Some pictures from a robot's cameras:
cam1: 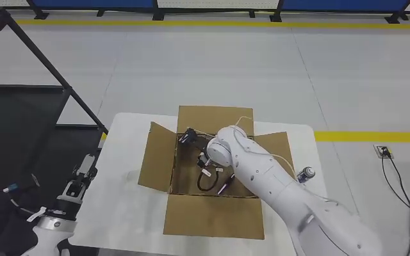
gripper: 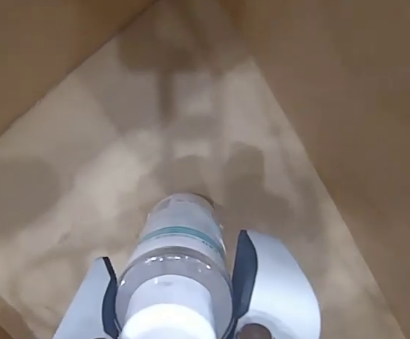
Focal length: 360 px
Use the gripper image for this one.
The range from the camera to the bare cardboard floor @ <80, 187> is 0.20 metres.
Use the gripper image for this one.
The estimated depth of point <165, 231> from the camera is 0.12 metres.
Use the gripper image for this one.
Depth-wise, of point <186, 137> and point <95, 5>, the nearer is point <95, 5>.
